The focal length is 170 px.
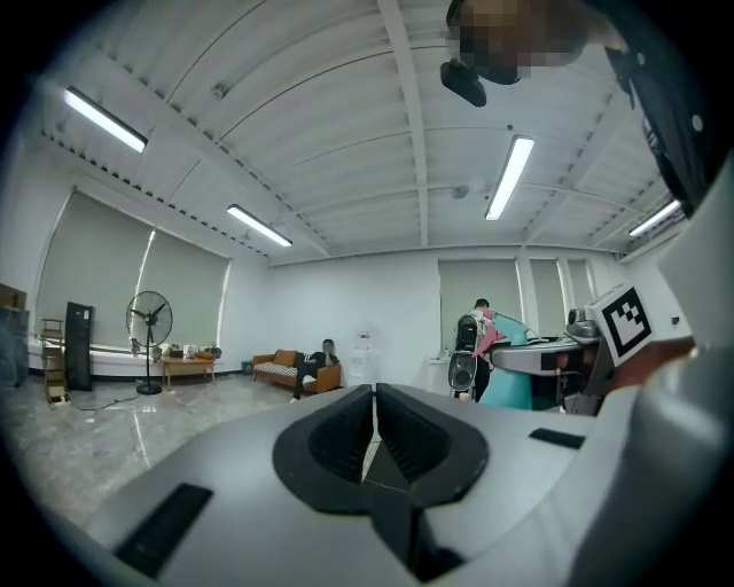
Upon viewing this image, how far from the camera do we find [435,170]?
1550 millimetres

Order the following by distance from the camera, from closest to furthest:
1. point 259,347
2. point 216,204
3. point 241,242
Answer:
point 216,204 < point 241,242 < point 259,347

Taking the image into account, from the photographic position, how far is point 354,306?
125.95 inches

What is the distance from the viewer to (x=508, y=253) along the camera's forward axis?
259.4cm

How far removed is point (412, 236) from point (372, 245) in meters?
0.749

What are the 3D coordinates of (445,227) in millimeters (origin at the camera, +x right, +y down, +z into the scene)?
(1260, -1087, 2592)

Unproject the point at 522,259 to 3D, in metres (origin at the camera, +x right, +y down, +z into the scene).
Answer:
(2.799, -0.625, 2.509)

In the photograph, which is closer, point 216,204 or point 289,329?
point 216,204

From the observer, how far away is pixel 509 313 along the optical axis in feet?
8.141

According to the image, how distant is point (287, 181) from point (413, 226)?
1.928 meters

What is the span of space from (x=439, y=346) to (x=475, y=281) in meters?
1.292

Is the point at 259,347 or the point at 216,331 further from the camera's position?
the point at 259,347

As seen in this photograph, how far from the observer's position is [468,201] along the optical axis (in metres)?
1.934

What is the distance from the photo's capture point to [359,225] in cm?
268.8

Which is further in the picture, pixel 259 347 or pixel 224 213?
pixel 259 347

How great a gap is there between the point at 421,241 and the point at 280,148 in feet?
7.610

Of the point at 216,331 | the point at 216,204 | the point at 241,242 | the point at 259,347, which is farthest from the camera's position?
the point at 259,347

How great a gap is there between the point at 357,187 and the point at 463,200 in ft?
4.522

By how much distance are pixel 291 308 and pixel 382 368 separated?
226.2 centimetres

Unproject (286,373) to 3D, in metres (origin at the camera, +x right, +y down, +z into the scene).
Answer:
(-1.443, 1.395, 2.719)

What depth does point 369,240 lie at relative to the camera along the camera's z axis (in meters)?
3.146

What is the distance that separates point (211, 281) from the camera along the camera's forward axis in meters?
2.744

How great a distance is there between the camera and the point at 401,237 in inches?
118.42
